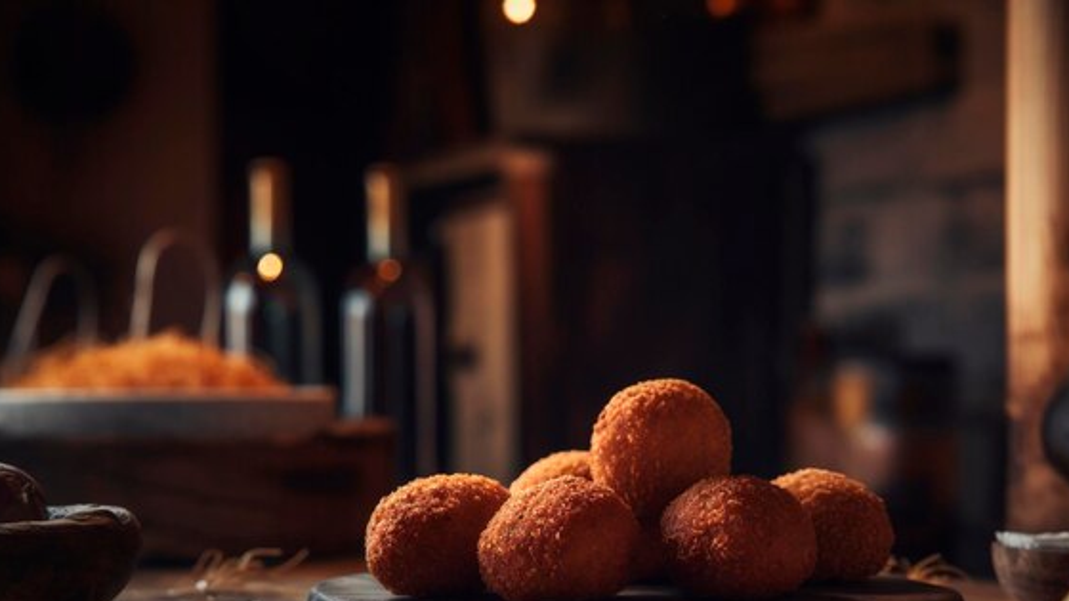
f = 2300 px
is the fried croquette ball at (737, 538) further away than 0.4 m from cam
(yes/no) yes
